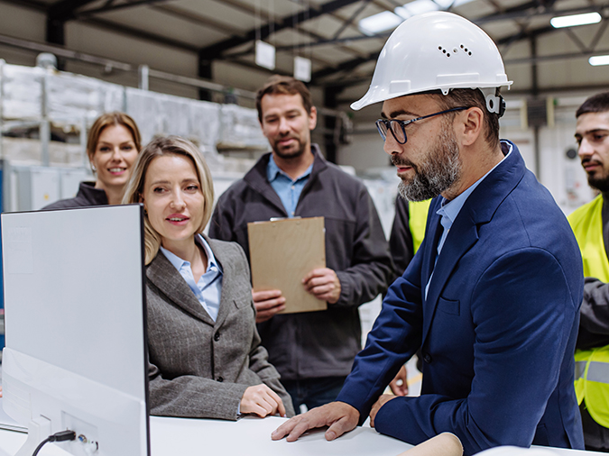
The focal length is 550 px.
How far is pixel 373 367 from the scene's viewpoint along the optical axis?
1383 mm

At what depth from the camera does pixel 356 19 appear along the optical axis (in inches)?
447

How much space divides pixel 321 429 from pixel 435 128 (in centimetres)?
76

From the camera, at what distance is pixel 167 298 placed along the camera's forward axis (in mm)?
1561

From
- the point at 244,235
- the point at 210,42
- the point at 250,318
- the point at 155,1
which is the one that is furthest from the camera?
the point at 210,42

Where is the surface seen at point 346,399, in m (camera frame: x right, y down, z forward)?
(0.11, 0.42, 1.35)

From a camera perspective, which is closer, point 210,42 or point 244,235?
point 244,235

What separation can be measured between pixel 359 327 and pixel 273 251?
0.58m

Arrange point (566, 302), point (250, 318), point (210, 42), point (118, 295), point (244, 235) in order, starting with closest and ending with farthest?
1. point (118, 295)
2. point (566, 302)
3. point (250, 318)
4. point (244, 235)
5. point (210, 42)

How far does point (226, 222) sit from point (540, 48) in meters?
13.6

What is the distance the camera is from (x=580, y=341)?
5.68ft

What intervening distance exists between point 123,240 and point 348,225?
1.55m

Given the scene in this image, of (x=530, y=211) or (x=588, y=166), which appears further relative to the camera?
(x=588, y=166)

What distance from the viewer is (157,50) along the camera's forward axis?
11.2 meters

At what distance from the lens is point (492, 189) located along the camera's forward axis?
3.88ft

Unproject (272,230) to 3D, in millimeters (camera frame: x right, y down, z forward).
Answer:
(-114, 8, 1966)

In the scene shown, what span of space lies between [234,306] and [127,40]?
1015cm

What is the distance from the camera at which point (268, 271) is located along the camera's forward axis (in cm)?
200

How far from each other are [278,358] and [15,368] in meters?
1.17

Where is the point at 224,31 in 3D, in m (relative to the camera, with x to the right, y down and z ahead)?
(-1.69, -4.17, 11.76)

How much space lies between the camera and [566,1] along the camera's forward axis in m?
11.3

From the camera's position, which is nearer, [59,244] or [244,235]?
[59,244]

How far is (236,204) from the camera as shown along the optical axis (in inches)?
91.7
